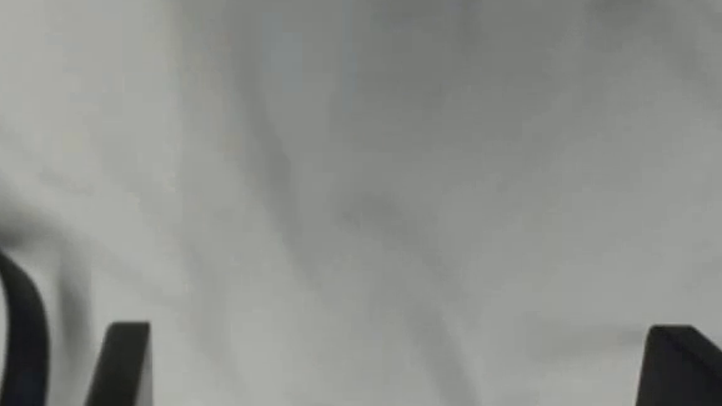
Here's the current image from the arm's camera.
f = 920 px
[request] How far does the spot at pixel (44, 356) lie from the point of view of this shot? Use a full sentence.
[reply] The distance from the camera to the spot at pixel (44, 356) is 10.1 inches.
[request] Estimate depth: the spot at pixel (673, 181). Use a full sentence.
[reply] Seen from the camera, the spot at pixel (673, 181) lies at a depth of 11.4 inches.
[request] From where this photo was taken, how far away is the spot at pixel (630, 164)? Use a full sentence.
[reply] The picture puts the spot at pixel (630, 164) at a depth of 11.3 inches.
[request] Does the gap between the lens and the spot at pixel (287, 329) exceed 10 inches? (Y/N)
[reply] Y
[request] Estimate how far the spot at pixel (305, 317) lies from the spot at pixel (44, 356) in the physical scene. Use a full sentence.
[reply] In the real scene, the spot at pixel (44, 356) and the spot at pixel (305, 317) are separated by 3.4 inches, point to point.
